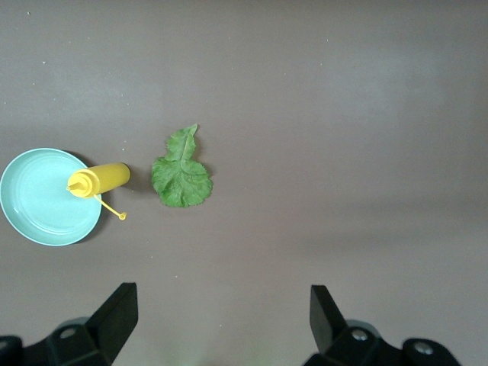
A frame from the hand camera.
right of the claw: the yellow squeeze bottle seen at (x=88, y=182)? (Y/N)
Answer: N.
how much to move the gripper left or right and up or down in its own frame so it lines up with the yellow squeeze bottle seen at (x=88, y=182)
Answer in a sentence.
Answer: To line the gripper up with the yellow squeeze bottle seen at (x=88, y=182) in its own frame, it should move 229 millimeters left and 29 millimeters up.
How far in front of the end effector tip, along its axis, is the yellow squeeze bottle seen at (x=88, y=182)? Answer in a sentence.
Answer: Counting only the direction the gripper points, the yellow squeeze bottle seen at (x=88, y=182) is ahead of the jaw tips by 296 millimeters.
